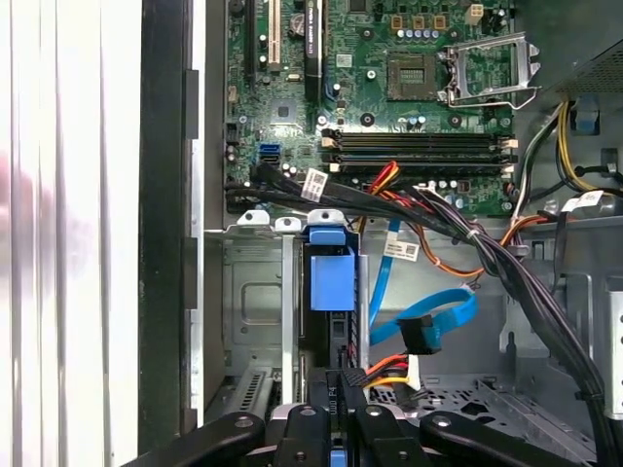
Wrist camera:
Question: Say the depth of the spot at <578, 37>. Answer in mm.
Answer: It's 261 millimetres away.

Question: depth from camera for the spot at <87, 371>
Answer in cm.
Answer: Somewhere near 34 centimetres.

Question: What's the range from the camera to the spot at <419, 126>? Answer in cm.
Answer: It's roughly 33 centimetres from the lens.

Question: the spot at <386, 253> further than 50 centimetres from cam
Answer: No

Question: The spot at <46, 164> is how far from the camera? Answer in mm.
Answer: Roughly 342 millimetres.

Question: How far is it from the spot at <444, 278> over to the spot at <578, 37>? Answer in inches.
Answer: 8 inches

